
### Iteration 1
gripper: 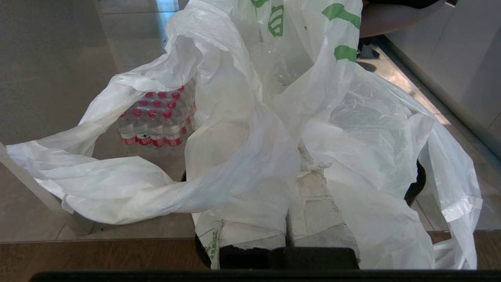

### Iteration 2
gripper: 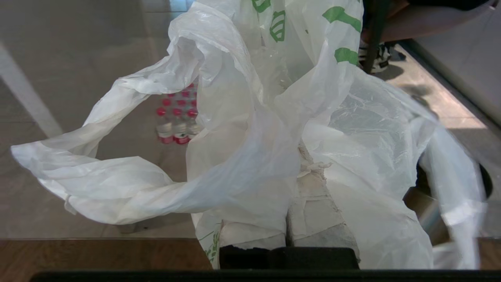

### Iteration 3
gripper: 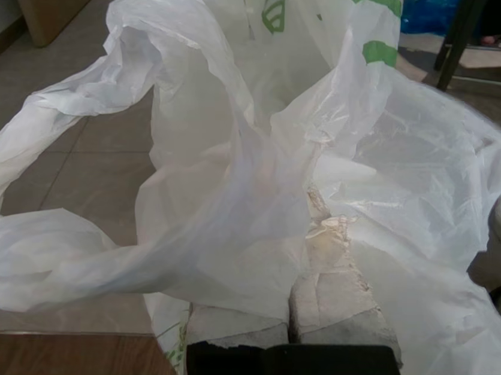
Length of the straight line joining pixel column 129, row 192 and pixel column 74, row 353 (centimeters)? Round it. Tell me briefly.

approx 46 cm

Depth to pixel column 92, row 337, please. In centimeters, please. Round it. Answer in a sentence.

Pixel column 92, row 337 sits about 79 cm away.

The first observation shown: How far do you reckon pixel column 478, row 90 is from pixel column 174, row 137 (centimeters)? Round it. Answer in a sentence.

They're about 135 cm apart.

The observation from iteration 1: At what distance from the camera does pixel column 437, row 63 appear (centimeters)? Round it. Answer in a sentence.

The camera is 135 cm from pixel column 437, row 63.

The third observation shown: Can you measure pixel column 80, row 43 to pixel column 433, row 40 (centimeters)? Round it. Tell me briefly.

roughly 173 cm

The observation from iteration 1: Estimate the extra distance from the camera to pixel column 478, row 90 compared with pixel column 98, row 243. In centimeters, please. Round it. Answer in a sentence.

The gap is 33 cm.

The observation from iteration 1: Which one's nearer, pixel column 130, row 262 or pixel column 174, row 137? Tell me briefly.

pixel column 130, row 262

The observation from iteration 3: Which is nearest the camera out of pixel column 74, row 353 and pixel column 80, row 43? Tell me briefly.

Pixel column 74, row 353, by the look of it.

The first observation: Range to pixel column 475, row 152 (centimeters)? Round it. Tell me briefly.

Close to 111 cm.

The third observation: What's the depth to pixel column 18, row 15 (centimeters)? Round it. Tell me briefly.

Looks like 192 cm.

